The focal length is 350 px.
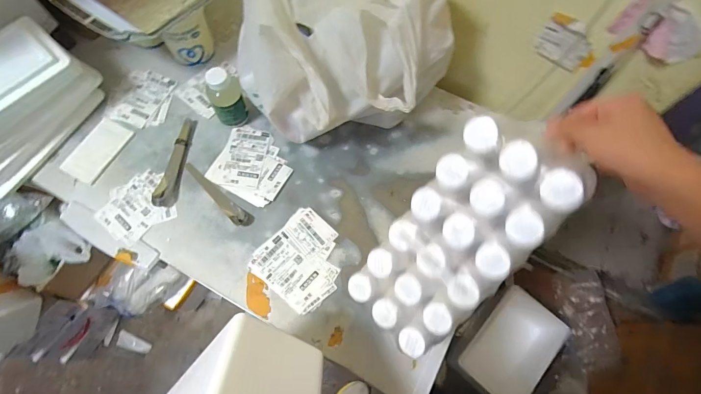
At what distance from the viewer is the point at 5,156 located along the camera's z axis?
63.7 centimetres

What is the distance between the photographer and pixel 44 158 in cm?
69.2

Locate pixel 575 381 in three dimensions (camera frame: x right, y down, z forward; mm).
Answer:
(781, 642, 1224)

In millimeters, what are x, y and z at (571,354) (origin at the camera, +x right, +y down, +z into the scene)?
(779, 555, 1239)

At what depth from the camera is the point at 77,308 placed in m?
1.11

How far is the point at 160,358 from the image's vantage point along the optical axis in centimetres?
129.5

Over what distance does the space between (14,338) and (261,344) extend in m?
1.01

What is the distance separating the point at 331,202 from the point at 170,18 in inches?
17.95

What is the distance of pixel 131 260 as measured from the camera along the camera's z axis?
2.069 ft

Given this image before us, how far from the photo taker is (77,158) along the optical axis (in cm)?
70.0

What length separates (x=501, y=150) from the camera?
38.8cm

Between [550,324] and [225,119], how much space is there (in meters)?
1.17

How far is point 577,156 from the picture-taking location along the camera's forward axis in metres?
0.37

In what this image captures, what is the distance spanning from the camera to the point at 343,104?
0.62 meters

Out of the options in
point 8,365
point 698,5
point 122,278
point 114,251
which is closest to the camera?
point 698,5

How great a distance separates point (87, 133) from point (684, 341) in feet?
5.36

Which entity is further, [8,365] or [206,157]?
[8,365]

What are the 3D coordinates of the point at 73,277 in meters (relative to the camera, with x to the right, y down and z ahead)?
(-0.771, 0.224, 0.980)

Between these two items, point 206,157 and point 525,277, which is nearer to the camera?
point 206,157

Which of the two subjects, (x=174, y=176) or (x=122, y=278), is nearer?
(x=174, y=176)

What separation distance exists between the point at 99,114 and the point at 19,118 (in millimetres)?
130

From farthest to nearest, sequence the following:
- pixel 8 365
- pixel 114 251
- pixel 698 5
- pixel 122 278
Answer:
1. pixel 8 365
2. pixel 122 278
3. pixel 114 251
4. pixel 698 5

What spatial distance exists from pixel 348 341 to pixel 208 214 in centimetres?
34.9
